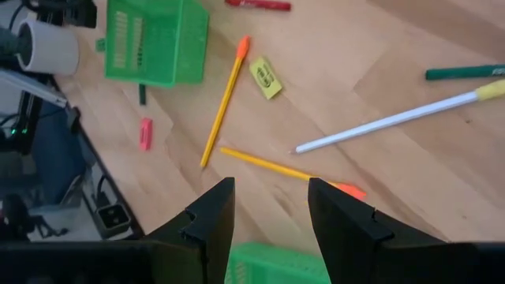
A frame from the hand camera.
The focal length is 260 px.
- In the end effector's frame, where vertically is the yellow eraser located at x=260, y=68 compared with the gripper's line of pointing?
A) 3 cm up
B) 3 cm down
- A
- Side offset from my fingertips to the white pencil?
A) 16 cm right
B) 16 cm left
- A
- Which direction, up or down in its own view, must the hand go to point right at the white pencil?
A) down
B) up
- B
